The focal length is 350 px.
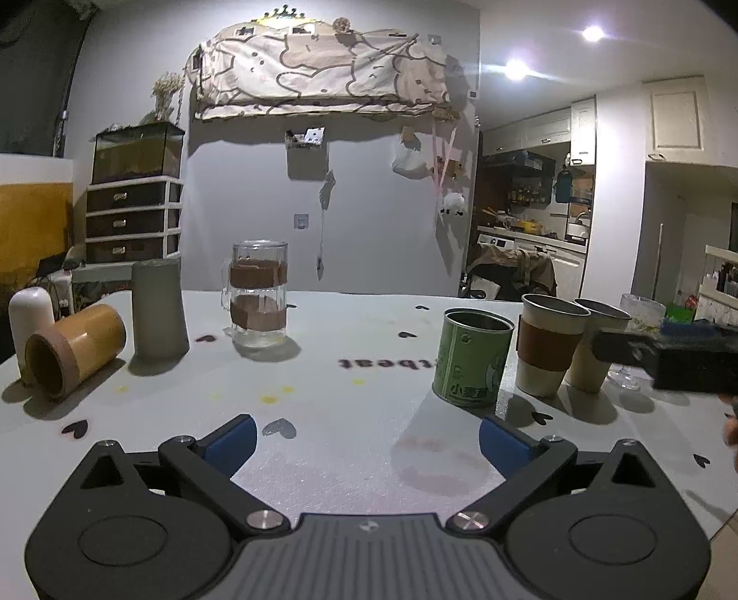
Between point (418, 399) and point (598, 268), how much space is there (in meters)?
2.012

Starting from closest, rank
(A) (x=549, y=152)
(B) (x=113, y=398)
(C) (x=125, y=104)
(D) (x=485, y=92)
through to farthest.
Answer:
(B) (x=113, y=398) < (C) (x=125, y=104) < (D) (x=485, y=92) < (A) (x=549, y=152)

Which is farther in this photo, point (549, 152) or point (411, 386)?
point (549, 152)

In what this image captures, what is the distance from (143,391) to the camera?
0.954 ft

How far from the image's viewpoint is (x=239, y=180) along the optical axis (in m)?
1.180

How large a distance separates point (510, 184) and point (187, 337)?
148.95 inches

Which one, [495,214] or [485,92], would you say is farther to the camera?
[495,214]

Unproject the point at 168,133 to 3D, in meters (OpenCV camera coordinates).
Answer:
(-0.667, -0.583, 0.945)

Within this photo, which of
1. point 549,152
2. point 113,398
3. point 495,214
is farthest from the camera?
point 495,214

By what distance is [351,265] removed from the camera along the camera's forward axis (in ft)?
4.378

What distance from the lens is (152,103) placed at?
1.018 metres

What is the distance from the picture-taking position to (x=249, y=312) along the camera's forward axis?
1.366ft

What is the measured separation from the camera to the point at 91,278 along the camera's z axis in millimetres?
881

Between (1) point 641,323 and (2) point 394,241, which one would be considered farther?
(2) point 394,241

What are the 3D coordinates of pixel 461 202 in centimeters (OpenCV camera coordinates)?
(35.6, -38.4, 129.5)

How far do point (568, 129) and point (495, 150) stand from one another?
1105 mm

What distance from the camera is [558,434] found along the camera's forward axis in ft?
0.918

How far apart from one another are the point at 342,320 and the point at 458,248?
3.117ft

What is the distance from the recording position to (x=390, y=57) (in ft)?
3.682

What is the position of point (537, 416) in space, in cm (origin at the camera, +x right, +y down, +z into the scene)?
(17.3, 11.4, 31.2)

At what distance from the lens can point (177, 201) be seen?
3.628 feet

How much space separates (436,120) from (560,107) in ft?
5.414

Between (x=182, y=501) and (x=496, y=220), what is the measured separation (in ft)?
11.797
